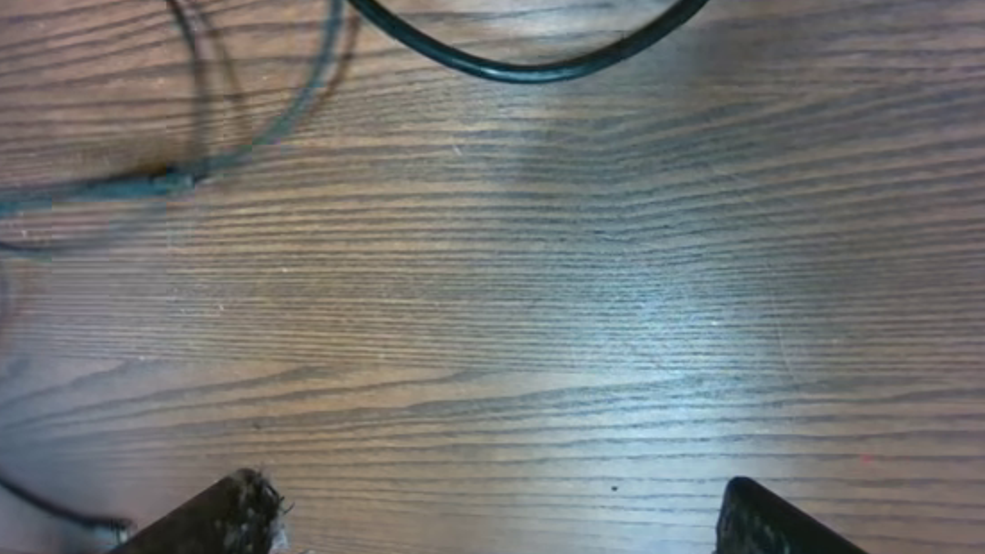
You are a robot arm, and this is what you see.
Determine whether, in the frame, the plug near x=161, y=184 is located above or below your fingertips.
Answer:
above
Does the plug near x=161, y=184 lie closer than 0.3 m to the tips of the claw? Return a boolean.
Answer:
true
